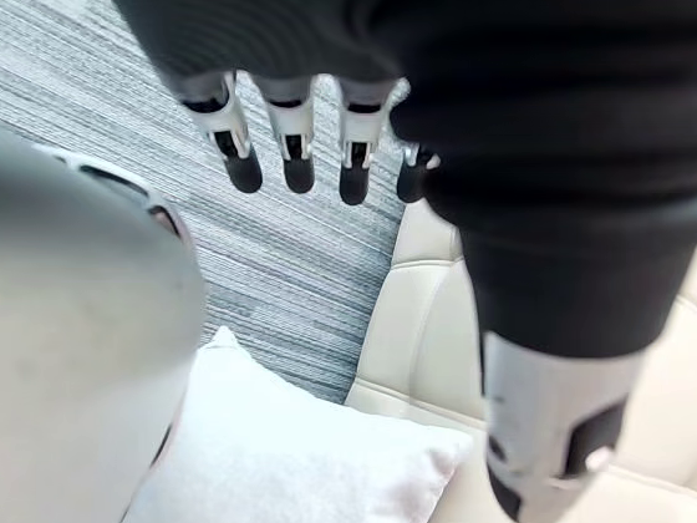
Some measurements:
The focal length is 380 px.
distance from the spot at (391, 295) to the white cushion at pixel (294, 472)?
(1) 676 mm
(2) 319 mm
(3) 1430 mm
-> (2)
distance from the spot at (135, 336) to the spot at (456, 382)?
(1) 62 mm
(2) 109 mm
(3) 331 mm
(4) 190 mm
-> (3)
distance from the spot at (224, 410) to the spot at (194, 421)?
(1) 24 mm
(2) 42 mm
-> (2)
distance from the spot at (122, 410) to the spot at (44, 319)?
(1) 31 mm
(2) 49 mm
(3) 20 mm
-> (2)
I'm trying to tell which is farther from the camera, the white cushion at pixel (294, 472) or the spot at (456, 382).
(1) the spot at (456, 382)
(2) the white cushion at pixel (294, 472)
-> (1)
